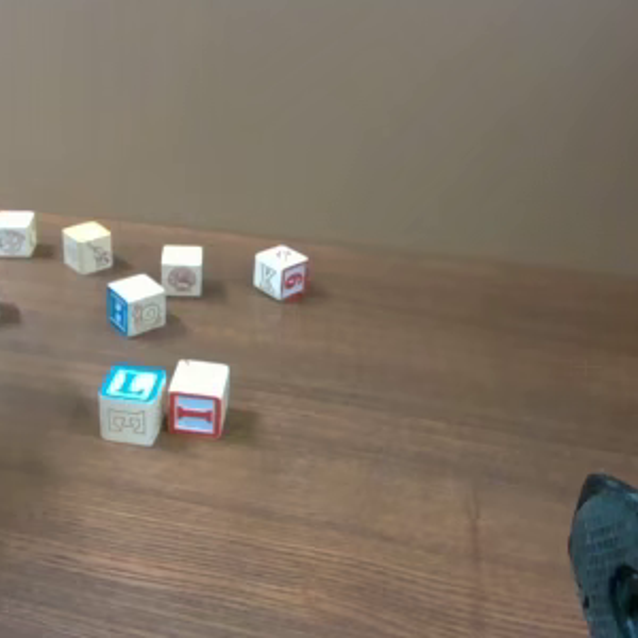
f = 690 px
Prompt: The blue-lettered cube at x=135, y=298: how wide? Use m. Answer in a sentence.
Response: The real-world width of the blue-lettered cube at x=135, y=298 is close to 0.040 m.

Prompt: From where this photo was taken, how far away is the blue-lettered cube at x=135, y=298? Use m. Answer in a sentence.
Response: The picture puts the blue-lettered cube at x=135, y=298 at a depth of 0.466 m.

